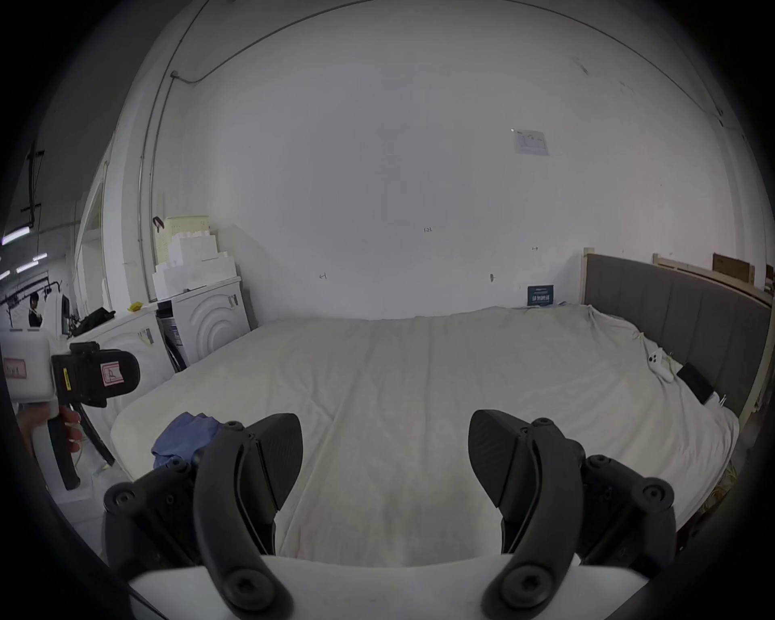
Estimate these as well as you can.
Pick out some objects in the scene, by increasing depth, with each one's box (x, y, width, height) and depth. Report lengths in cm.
white washing machine: [158, 276, 92, 91]; 99.7 cm
dark blue box: [528, 285, 25, 21]; 116.1 cm

